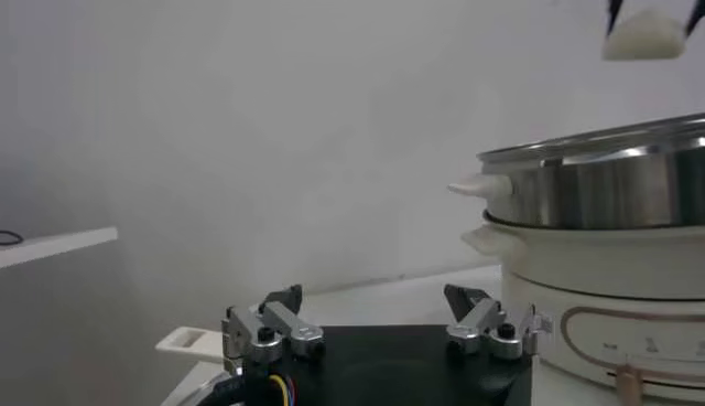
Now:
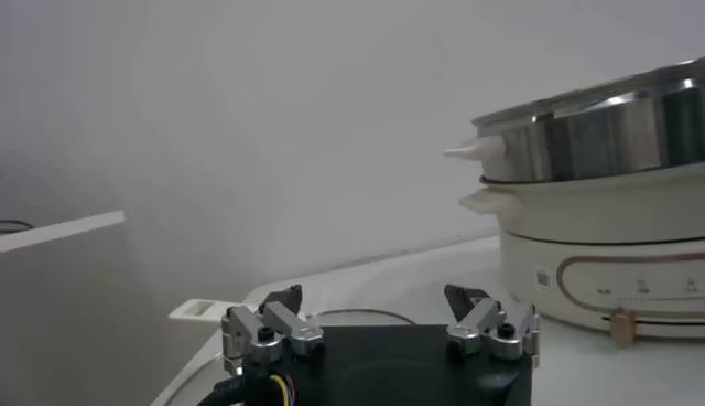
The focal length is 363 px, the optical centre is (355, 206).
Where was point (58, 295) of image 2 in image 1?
[46, 306]
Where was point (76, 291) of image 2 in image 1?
[65, 304]
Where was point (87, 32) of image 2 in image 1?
[92, 44]
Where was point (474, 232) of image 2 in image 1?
[473, 260]
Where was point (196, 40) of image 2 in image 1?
[201, 56]
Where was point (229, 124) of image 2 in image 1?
[230, 141]
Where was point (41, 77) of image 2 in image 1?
[42, 86]
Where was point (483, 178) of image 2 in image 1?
[486, 214]
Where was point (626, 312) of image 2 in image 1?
[633, 370]
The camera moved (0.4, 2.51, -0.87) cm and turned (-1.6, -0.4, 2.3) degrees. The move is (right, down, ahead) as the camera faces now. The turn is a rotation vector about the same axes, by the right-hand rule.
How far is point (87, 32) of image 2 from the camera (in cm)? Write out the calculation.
Same point in image 1: (92, 44)
Lens distortion: small
Corrected for the turn = (92, 44) rotated by (1.6, 0.4, -2.3) degrees = (86, 43)
Parallax in y = 43 - 32 = 11 px
Pixels from centre = 43 - 206 = -163 px
Depth = (focal length * move down - pixels from centre * move ahead) / parallax = (363 * 2.51 - (-163) * (-0.87)) / 11 = (911.13 - 141.81) / 11 = 769.32 / 11 = 69.9 cm
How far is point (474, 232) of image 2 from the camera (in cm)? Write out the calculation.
Same point in image 1: (473, 260)
Lens distortion: small
Corrected for the turn = (473, 260) rotated by (1.6, 0.4, -2.3) degrees = (477, 245)
Parallax in y = 245 - 232 = 13 px
Pixels from centre = 245 - 206 = 39 px
Depth = (focal length * move down - pixels from centre * move ahead) / parallax = (363 * 2.51 - 39 * (-0.87)) / 13 = (911.13 - (-33.93)) / 13 = 945.06 / 13 = 72.7 cm
